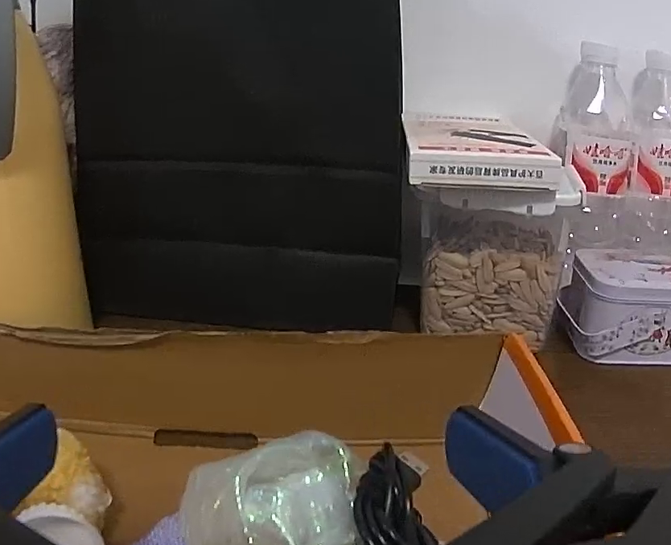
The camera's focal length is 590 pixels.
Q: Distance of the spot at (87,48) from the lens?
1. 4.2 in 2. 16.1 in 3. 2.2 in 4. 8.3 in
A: 2
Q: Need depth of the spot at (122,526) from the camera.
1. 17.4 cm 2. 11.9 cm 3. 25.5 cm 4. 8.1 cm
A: 3
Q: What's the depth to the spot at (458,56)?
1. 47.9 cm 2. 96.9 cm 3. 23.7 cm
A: 1
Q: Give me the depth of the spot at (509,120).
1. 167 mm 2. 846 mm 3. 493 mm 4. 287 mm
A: 3
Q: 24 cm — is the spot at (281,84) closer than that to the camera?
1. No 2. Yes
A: 1
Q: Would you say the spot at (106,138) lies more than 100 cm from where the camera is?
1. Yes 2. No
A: 2
